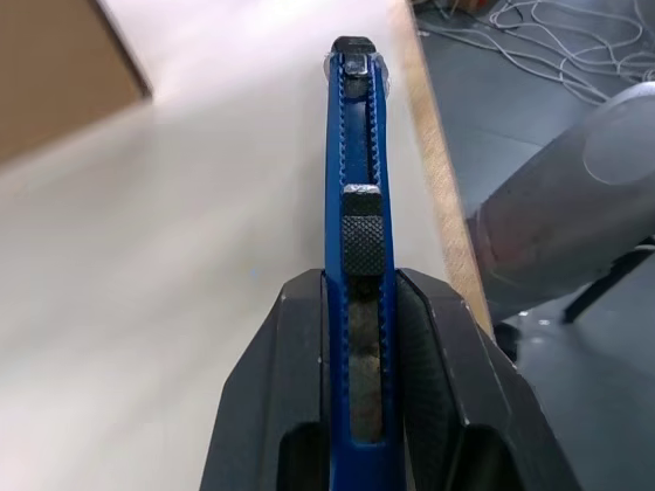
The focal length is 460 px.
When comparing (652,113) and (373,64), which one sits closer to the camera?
(373,64)

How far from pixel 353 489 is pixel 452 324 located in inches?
1.30

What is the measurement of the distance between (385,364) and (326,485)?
0.025m

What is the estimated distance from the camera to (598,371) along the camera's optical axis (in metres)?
0.819

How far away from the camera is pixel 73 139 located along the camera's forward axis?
180 mm

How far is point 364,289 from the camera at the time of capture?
0.091 metres

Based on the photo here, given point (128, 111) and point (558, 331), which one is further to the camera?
point (558, 331)

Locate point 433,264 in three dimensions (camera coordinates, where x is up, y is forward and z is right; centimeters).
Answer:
(-0.5, 12.7, 2.9)

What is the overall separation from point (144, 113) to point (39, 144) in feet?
0.139

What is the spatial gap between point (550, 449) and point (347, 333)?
4.0 cm

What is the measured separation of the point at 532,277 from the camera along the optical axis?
0.360 meters

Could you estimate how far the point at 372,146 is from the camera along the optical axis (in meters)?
0.116

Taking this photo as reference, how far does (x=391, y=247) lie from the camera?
9.6cm

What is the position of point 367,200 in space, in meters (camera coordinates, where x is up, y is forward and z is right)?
(0.010, 0.102, 0.009)

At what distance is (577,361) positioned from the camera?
0.828 m

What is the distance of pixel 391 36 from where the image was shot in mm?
201

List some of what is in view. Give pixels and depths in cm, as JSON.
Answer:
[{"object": "slim blue cutter", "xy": [357, 278], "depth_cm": 9.3}]

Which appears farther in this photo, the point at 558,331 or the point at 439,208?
the point at 558,331
